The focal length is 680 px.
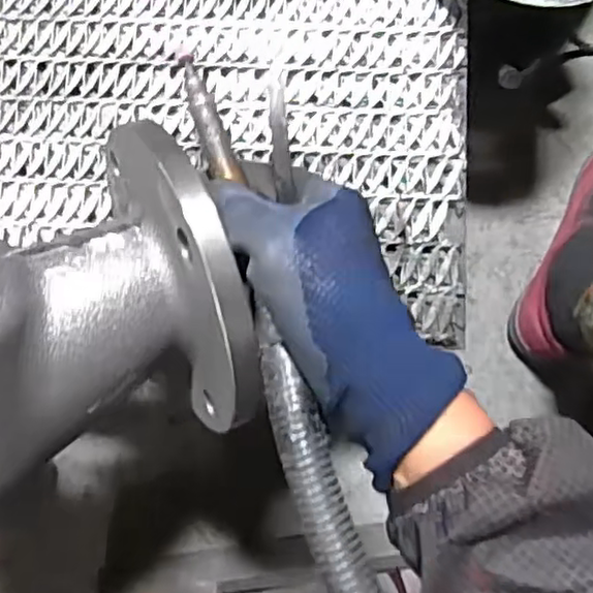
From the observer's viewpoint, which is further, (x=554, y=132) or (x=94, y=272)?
(x=554, y=132)

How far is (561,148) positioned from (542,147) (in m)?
0.017

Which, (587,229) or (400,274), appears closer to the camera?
(400,274)

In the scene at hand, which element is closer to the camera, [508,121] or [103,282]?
[103,282]

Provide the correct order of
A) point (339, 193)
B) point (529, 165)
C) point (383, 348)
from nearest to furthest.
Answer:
point (383, 348)
point (339, 193)
point (529, 165)

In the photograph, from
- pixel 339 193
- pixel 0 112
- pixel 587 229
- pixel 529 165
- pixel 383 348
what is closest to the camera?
pixel 383 348

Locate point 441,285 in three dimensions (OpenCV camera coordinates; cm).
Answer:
(9.6, -0.9, 46.3)

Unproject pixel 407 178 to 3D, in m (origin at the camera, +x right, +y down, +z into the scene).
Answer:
(0.076, -0.083, 0.467)

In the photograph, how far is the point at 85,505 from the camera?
2.167 ft

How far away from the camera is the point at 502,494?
0.250 meters

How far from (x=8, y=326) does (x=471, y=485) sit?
0.200 m

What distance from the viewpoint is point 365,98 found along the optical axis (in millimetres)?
470

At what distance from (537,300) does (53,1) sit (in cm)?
47.7

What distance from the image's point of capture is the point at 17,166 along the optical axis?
1.518 ft

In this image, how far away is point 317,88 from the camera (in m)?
0.469

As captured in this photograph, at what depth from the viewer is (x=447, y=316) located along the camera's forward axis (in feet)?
1.521

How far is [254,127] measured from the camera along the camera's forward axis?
46.6 centimetres

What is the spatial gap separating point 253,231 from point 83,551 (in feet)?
1.618

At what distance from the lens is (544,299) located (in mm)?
620

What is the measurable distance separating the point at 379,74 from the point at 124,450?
1.404ft

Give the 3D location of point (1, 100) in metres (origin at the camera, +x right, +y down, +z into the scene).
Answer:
(-0.212, -0.140, 0.461)

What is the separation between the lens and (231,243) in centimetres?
29.8

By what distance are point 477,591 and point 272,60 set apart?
1.147ft
